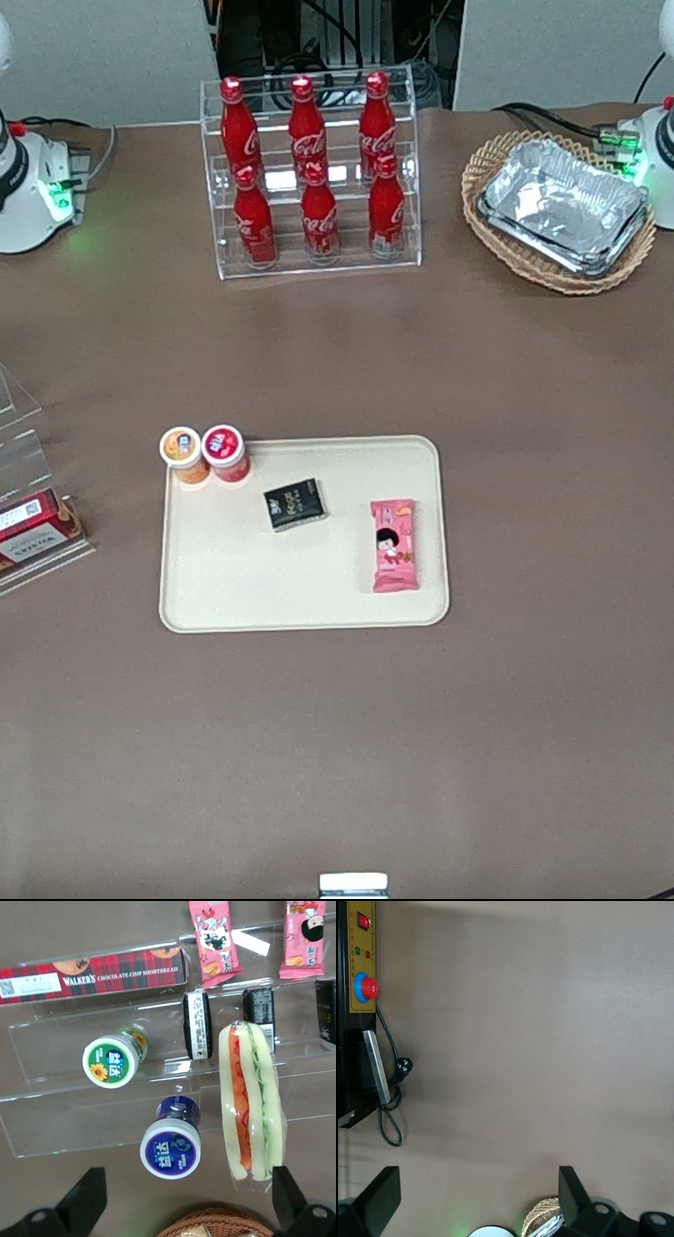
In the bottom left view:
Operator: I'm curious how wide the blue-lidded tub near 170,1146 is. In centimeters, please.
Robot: Best guess: 5.0 centimeters.
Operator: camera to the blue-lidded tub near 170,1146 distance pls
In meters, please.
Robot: I'd say 0.250 meters.
